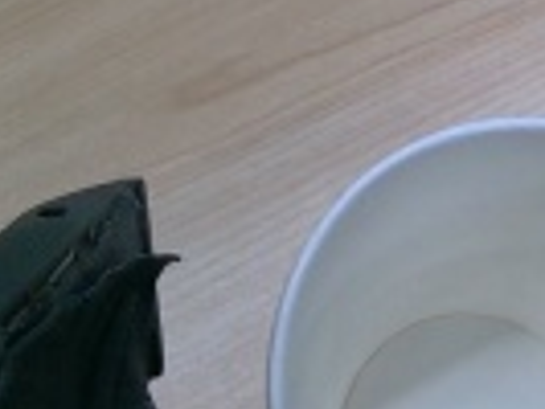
camera-to-spot at pixel (534,325) distance	18 cm
foreground pick, the spot at pixel (305,22) vs the spot at pixel (497,128)	the spot at pixel (497,128)
the spot at pixel (34,14) distance from viewpoint	23 cm
lens-to-spot at pixel (366,288) distance	15 cm
distance camera to the spot at pixel (338,34)	22 cm
